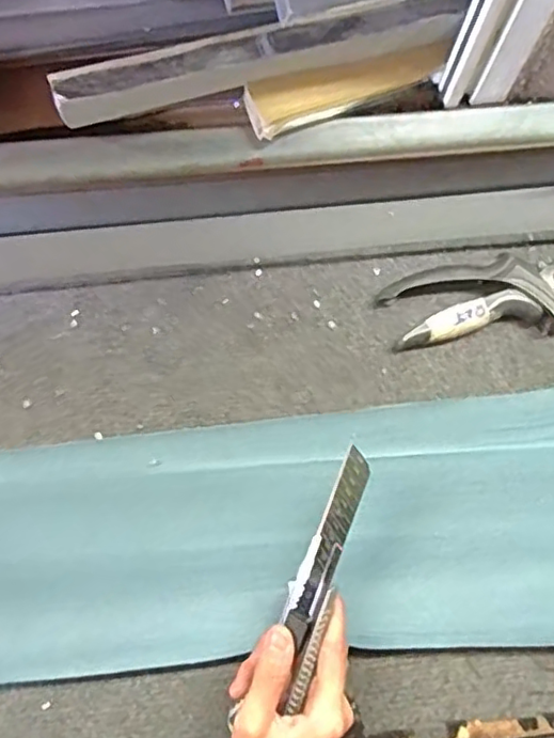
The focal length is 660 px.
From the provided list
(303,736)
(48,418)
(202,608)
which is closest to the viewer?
(303,736)

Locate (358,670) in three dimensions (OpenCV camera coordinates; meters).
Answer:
(0.054, 0.201, 0.440)

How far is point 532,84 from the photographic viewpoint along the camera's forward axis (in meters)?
0.488

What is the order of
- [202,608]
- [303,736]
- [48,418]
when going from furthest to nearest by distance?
[48,418]
[202,608]
[303,736]

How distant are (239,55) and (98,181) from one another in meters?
0.128

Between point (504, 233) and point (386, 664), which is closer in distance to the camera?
point (386, 664)

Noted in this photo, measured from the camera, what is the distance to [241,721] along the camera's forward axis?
1.225 ft

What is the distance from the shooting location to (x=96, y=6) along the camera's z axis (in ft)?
1.417

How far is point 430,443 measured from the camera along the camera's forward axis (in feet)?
1.489

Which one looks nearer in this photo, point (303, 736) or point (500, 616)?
point (303, 736)

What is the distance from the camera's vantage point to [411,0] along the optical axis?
16.72 inches

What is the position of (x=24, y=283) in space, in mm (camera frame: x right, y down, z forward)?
(-196, -66, 504)

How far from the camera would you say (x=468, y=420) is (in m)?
0.466

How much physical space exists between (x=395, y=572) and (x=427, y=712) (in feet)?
0.317

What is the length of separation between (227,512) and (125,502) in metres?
0.068

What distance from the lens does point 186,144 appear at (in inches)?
18.25

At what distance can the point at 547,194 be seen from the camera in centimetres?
53.0

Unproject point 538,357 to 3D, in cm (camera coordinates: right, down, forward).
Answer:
(20.6, -0.9, 52.1)

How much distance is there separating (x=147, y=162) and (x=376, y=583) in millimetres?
325

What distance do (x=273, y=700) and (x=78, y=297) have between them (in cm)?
31.7

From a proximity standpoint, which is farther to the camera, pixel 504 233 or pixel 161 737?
pixel 504 233

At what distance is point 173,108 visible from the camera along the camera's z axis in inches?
19.01

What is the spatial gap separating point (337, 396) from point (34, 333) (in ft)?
0.774
